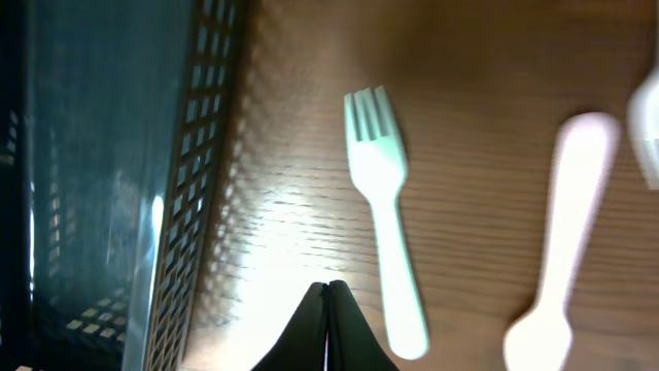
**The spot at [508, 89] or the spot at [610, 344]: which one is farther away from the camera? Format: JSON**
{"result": "spot at [610, 344]"}

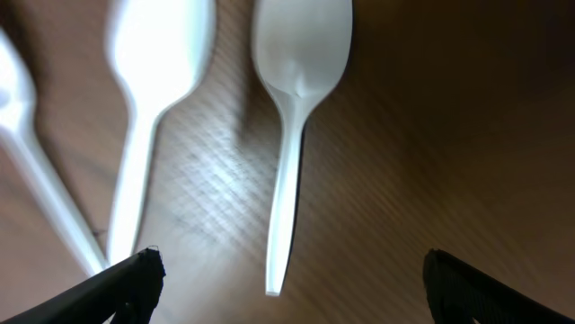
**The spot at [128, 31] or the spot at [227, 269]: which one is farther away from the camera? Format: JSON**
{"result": "spot at [227, 269]"}

